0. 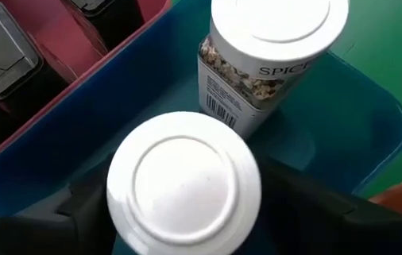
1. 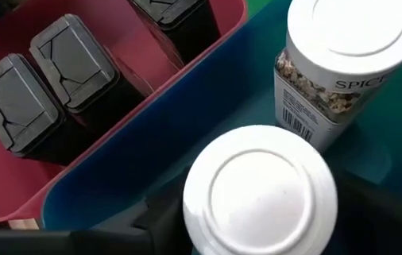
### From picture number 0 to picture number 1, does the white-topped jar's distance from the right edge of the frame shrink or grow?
shrink

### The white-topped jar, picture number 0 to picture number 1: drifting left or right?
right

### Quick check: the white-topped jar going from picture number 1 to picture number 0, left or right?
left

